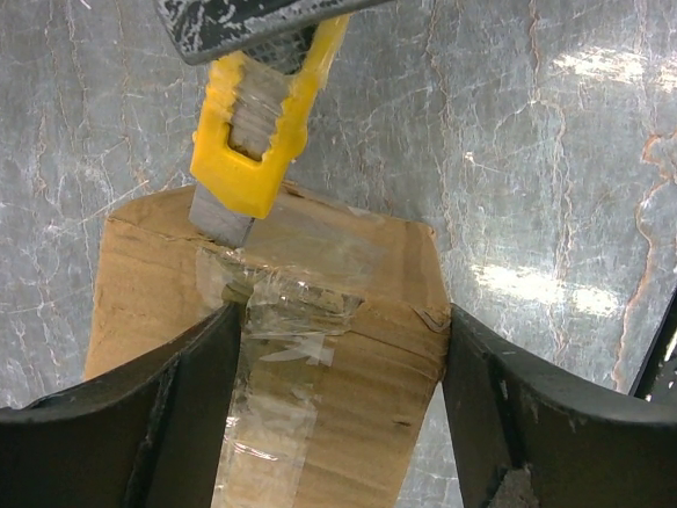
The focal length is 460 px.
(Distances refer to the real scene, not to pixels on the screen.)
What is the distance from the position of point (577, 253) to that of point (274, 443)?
0.621 feet

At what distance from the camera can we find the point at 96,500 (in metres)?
0.065

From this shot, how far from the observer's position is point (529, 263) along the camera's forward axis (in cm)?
25.0

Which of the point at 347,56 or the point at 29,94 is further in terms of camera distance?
the point at 29,94

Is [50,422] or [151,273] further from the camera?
[151,273]

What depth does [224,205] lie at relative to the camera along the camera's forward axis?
129 mm

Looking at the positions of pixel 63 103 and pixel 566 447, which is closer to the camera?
pixel 566 447

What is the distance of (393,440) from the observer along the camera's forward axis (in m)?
0.139

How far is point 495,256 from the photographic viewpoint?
252mm

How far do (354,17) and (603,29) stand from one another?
12.2 centimetres

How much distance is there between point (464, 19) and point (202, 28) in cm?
19.0

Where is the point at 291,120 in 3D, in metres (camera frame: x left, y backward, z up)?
(0.011, -0.106, 0.031)

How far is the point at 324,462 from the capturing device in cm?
14.5

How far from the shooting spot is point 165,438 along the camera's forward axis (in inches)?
3.38

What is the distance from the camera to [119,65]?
0.263 m

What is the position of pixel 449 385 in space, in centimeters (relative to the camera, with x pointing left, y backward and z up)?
(-3.2, -12.9, -3.8)

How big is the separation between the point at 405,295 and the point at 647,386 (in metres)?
0.207

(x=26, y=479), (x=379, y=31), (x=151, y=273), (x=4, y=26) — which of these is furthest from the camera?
(x=4, y=26)

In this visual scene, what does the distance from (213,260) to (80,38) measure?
0.213 meters

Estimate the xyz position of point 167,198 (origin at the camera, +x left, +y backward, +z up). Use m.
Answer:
(0.058, -0.153, 0.019)

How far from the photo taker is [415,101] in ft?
0.785

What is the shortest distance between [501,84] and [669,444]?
0.720 ft

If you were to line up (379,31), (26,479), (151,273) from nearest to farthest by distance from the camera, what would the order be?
(26,479) → (151,273) → (379,31)
